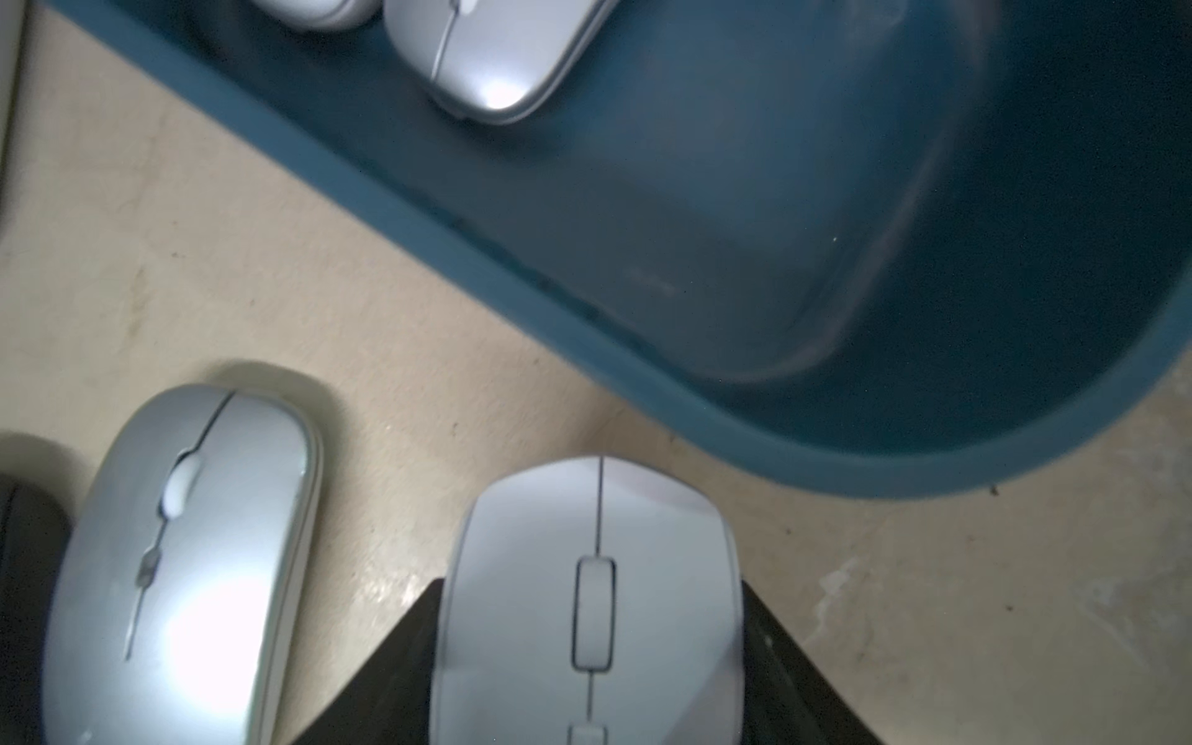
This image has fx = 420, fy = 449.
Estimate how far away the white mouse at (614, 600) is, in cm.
7.8
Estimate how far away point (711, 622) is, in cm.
7.6
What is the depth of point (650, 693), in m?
0.07
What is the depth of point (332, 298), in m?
0.13
